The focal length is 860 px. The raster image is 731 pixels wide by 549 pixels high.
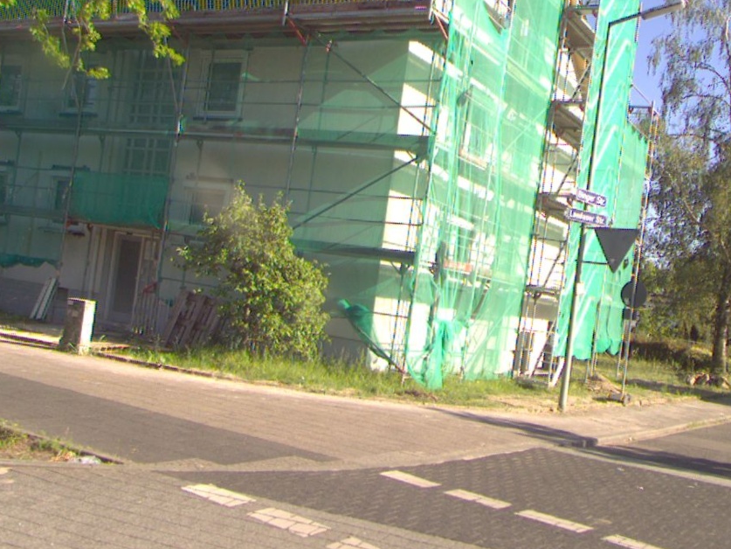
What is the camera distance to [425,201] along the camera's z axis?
48.9ft

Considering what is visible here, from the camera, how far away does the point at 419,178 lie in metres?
17.4

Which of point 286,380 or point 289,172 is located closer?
point 286,380

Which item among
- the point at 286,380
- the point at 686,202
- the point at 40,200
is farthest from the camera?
the point at 686,202

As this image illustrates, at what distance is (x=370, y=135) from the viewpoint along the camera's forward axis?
1677 cm

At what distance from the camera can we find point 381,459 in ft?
26.0

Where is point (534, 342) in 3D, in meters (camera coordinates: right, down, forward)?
(4.66, 1.81, 23.46)

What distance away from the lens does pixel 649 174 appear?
26.7 meters

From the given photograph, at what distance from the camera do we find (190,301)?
690 inches

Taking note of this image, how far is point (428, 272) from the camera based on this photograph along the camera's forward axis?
18.0m

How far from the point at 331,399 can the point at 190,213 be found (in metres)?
8.87

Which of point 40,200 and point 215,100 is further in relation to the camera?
point 40,200

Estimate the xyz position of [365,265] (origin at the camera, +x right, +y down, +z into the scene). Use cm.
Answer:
(1, -17, 1667)

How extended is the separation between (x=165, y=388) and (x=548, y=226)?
1487 centimetres

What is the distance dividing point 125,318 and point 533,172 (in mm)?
9993

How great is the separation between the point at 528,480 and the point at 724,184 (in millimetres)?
25689

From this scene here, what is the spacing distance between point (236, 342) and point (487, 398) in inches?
179

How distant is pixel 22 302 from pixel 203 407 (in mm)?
14298

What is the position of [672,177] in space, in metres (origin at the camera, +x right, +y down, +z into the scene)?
(10.87, -3.30, 30.08)

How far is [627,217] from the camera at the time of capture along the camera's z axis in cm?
2478

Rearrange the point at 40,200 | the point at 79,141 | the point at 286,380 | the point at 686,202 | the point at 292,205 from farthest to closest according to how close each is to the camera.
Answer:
the point at 686,202 > the point at 40,200 > the point at 79,141 > the point at 292,205 > the point at 286,380

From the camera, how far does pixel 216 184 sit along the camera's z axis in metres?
17.7
